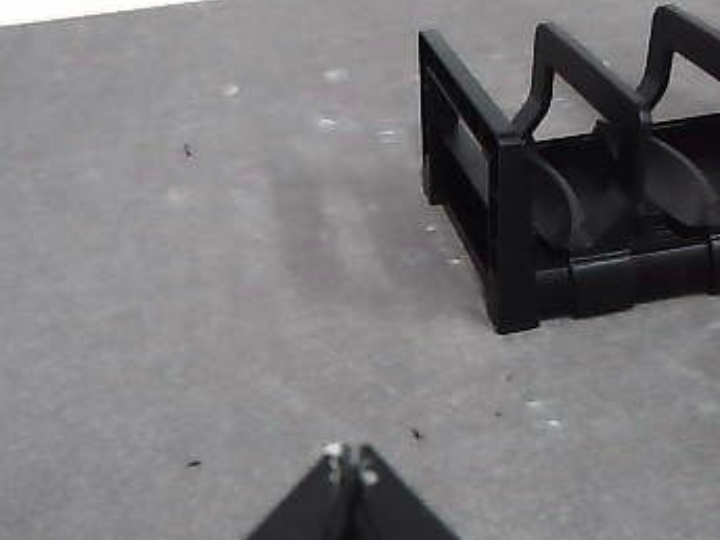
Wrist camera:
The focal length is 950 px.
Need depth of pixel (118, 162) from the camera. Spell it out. fifty-one centimetres
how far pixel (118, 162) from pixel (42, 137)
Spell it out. seven centimetres
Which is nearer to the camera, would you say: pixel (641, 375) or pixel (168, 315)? pixel (641, 375)
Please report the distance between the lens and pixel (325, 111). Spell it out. fifty-four centimetres
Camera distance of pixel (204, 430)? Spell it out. thirty-two centimetres
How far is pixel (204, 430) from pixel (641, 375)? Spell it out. fifteen centimetres
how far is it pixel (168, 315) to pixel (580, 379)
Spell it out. sixteen centimetres
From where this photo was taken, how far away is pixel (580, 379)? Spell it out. thirty-three centimetres
